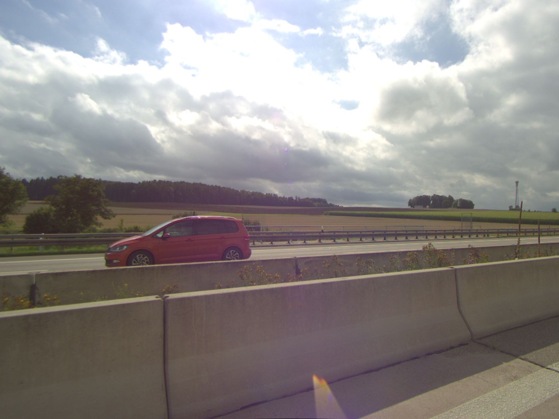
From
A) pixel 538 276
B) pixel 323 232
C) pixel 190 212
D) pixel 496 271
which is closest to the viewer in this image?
pixel 496 271

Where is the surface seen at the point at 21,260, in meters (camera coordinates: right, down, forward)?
(-9.37, 1.80, 12.93)

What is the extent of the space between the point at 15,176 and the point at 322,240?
3459cm

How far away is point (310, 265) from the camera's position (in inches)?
230

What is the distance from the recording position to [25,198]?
39.0 m

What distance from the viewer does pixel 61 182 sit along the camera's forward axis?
3534 centimetres

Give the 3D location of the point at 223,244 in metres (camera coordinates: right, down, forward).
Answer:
(-1.82, 1.13, 11.38)

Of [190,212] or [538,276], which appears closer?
[538,276]

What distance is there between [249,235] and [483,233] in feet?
108

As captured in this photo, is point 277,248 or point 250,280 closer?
point 250,280

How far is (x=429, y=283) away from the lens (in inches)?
159

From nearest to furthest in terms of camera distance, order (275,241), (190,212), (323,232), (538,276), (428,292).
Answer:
1. (428,292)
2. (538,276)
3. (275,241)
4. (323,232)
5. (190,212)

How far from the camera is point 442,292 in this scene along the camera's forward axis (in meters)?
4.14

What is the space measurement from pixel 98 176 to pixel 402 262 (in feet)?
129

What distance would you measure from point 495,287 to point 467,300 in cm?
73

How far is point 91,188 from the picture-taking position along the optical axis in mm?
37010

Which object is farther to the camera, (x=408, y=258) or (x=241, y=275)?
(x=408, y=258)

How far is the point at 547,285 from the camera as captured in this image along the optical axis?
17.6 feet

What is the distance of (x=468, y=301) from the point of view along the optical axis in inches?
171

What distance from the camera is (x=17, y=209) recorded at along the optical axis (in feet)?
125

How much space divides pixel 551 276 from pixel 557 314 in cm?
71

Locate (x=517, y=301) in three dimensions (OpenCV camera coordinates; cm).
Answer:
(345, 128, 481)

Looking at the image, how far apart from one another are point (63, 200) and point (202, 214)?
1848cm
